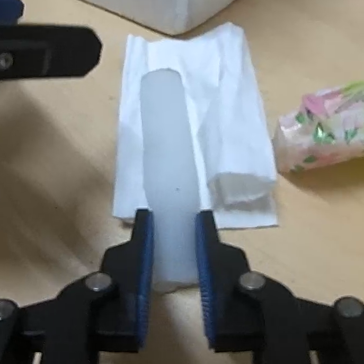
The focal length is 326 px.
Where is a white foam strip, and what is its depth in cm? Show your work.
Pixel: (168, 156)
Edge pixels: (143, 182), (197, 177)
Size in the image = √((197 - 143)² + (182 - 177)²) = 54 px
Physical size ≈ 2.4 cm
Distance from the camera = focal length × physical size / size in the image = 326 × 2.4 / 54 = 14.5 cm
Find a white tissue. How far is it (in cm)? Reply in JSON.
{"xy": [242, 115], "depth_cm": 13.5}
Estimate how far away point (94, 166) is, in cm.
15.3
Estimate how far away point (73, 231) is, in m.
0.133
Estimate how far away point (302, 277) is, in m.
0.118
